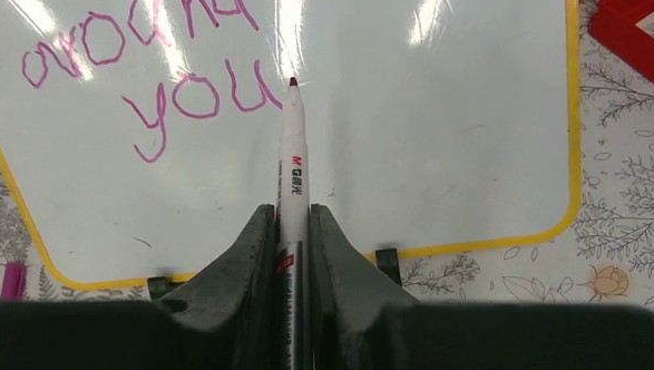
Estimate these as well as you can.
Length of the straight line joining pixel (431, 289) and pixel (625, 138)? Use centimetres. Digits only.
Answer:
16
Range to pixel (312, 44)? Use centimetres. Digits only.
Answer:
25
Would pixel (625, 138) be farther from the viewpoint than pixel (338, 294)?
Answer:
Yep.
What's the range from the camera to pixel (100, 307)? Use centimetres. Digits only.
Answer:
3
From where the camera stands, is pixel (357, 78) or pixel (431, 289) closer?
Answer:
pixel (357, 78)
